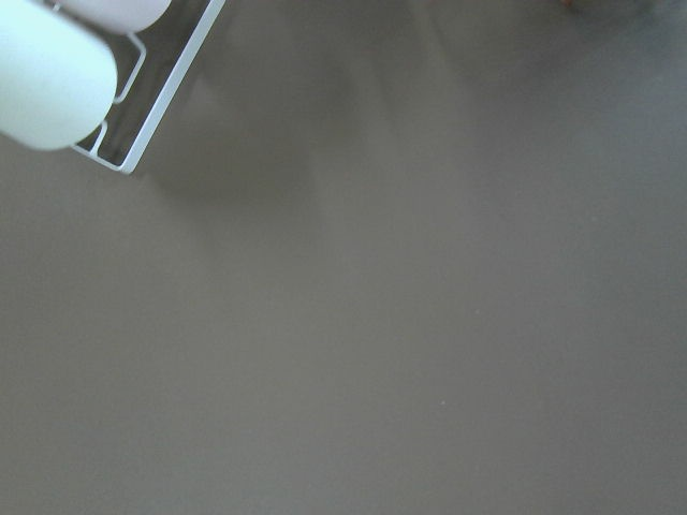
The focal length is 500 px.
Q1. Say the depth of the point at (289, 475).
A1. approx. 34.3cm

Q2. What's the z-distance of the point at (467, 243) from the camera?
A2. approx. 34.5cm

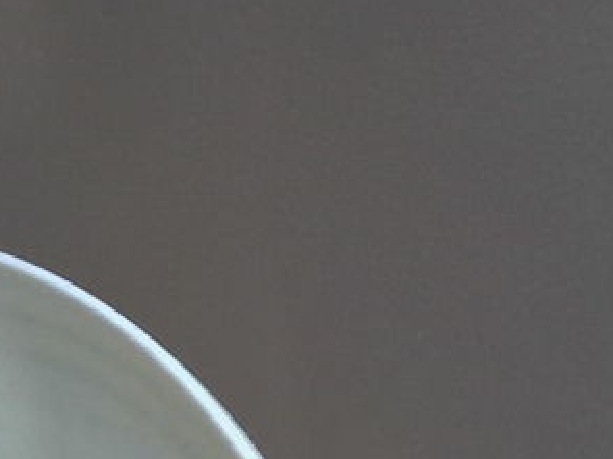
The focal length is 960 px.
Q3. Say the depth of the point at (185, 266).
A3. approx. 28.5cm

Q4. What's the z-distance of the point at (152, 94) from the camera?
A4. approx. 29.4cm

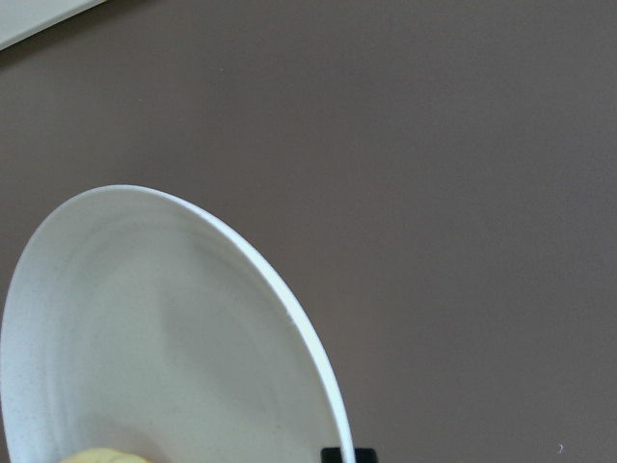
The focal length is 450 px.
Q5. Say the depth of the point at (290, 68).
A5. approx. 29.1cm

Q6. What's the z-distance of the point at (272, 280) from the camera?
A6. approx. 25.6cm

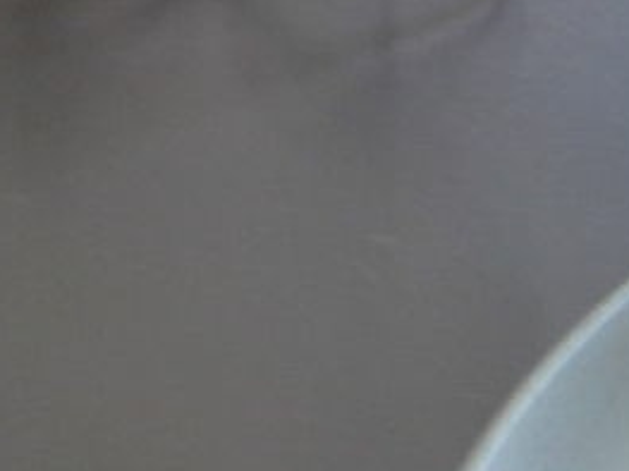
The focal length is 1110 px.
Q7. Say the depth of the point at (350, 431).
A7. approx. 28.1cm

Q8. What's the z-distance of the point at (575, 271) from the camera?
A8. approx. 31.1cm

